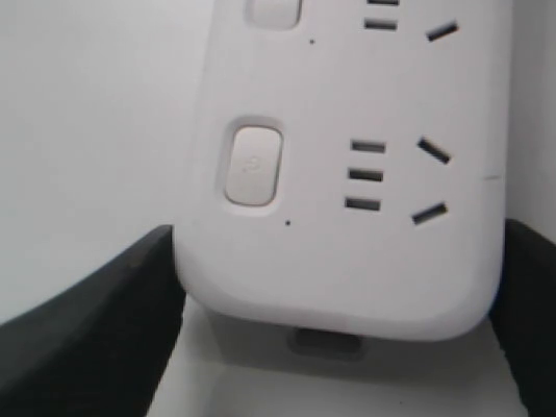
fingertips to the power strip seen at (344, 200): 22 mm
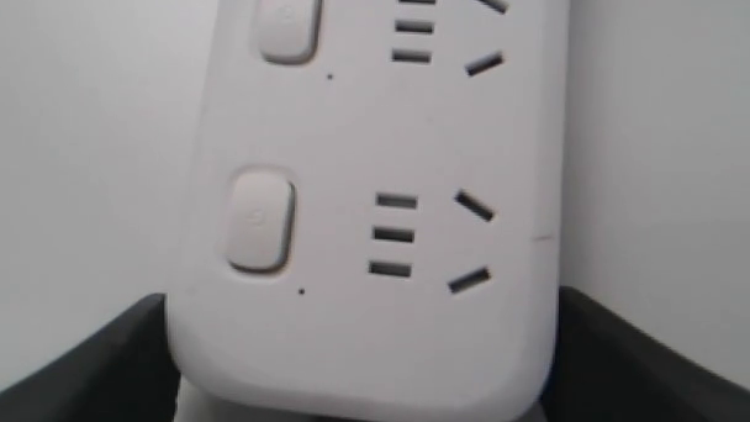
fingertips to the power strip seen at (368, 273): 22 mm
